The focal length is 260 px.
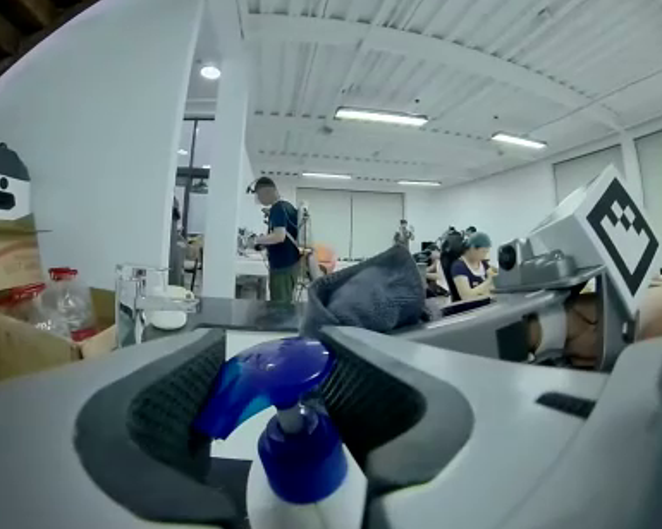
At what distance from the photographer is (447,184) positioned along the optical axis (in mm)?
4988

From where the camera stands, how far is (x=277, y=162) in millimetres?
4042

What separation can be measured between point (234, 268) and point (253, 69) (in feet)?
7.027

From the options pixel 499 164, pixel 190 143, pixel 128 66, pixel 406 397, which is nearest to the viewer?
pixel 406 397

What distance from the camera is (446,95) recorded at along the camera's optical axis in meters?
2.834

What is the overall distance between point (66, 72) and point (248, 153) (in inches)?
132.20

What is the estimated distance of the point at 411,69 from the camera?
2.320m

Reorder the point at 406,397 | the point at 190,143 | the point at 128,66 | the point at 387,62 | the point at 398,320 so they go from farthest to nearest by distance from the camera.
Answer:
the point at 190,143, the point at 387,62, the point at 128,66, the point at 398,320, the point at 406,397

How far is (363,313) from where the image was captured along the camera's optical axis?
0.143m

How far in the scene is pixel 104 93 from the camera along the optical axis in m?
0.789

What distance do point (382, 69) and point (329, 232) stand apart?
113.69 inches

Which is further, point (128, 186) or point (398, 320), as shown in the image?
point (128, 186)

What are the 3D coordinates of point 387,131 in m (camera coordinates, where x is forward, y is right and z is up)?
(3.676, 0.941, 1.985)

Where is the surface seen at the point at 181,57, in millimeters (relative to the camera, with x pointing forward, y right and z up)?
(894, -726, 1040)

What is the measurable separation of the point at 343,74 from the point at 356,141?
1.586m

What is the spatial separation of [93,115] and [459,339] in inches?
61.61

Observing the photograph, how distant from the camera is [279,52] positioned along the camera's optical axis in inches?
76.61

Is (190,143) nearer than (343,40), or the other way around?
(343,40)

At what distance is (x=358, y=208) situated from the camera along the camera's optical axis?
4822 millimetres

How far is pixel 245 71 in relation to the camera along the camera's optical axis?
5.737 ft

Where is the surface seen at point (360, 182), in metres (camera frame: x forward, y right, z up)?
(4.778, 0.585, 1.511)

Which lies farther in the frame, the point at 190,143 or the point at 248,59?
the point at 190,143

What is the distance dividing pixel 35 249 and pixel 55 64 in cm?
114.2
